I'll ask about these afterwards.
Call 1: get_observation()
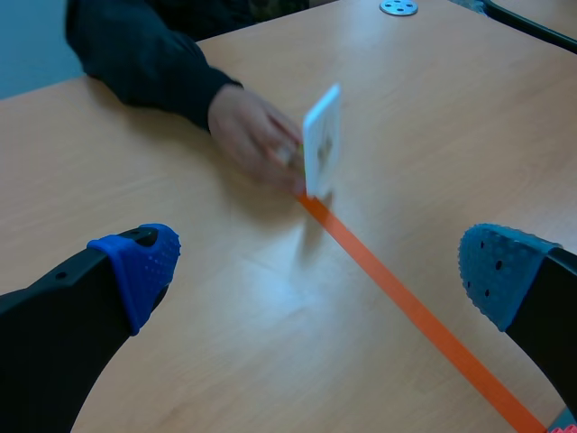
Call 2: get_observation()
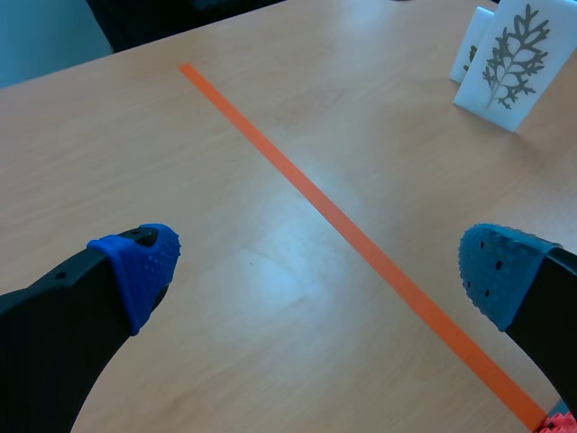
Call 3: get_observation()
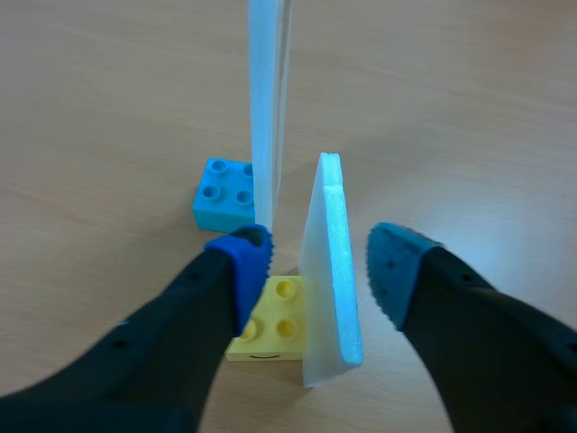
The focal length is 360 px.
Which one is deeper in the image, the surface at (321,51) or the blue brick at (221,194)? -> The surface at (321,51).
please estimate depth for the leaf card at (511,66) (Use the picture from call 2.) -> 40.4 centimetres.
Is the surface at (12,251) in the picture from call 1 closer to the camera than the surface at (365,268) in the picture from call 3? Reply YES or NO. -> NO.
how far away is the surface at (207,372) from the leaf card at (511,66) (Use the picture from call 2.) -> 45.5 centimetres.
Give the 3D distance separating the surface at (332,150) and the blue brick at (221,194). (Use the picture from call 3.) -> 8.0 centimetres.
